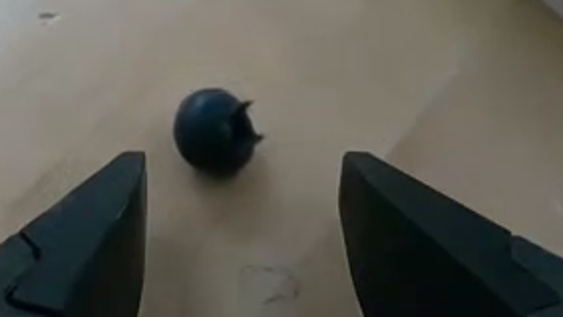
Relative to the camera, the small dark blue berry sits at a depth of 11.9cm.
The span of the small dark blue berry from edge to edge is 1.6cm.
